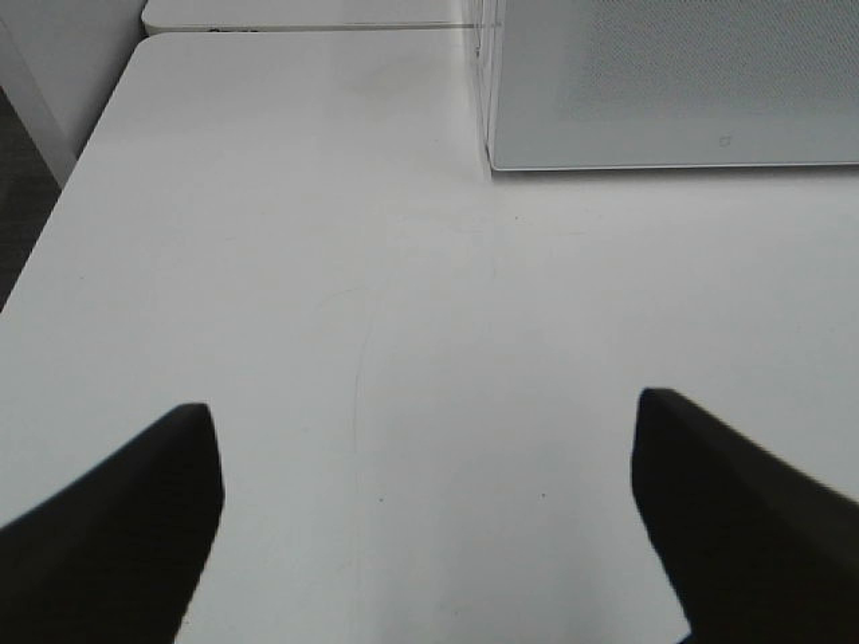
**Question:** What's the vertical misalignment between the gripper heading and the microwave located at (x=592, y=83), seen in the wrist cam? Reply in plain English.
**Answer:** Roughly 4.4 cm up.

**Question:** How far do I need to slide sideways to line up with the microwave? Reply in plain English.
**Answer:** Probably 12.2 cm right.

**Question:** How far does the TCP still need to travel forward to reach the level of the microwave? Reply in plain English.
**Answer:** Roughly 38.6 cm.

